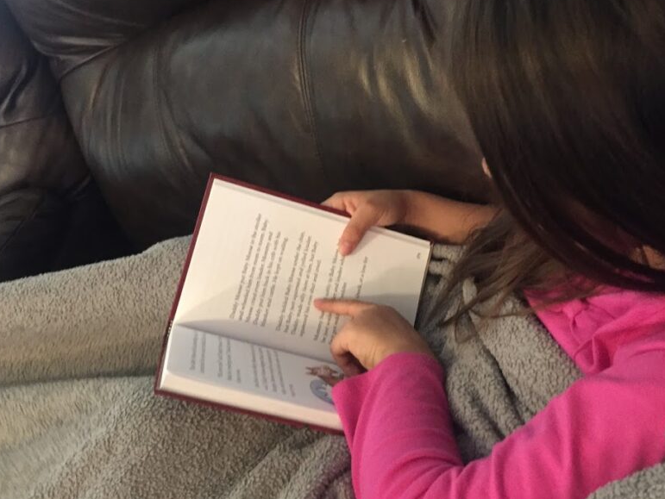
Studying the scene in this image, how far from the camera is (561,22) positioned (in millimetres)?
493

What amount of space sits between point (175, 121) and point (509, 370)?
1.63 ft

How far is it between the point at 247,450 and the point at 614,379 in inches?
12.3

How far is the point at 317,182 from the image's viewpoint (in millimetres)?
896

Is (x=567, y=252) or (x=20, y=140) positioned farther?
(x=20, y=140)

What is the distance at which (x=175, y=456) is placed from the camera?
2.19 ft

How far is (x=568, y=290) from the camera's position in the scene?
0.67 metres

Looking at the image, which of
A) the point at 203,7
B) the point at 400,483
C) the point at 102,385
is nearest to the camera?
the point at 400,483

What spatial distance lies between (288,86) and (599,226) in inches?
16.2

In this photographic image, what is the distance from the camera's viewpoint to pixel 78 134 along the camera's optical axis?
106 centimetres

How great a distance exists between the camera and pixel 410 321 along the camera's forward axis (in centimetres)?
79

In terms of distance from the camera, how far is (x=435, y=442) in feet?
2.03

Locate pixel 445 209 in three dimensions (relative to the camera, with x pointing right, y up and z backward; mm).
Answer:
(113, 40, -814)

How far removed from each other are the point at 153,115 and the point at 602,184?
1.99 feet

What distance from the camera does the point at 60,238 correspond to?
1061 millimetres

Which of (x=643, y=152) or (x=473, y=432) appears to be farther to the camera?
(x=473, y=432)

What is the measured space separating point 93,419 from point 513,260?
0.39m

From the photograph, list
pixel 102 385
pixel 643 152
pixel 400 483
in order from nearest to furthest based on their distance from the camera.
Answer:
1. pixel 643 152
2. pixel 400 483
3. pixel 102 385

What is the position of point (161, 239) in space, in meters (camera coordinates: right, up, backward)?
(-0.23, 0.01, -1.07)

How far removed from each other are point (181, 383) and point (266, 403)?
0.07m

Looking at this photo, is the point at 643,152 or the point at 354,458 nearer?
the point at 643,152

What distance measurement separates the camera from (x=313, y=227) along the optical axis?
0.76 meters

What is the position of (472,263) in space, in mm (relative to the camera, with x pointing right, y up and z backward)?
(129, -13, -756)
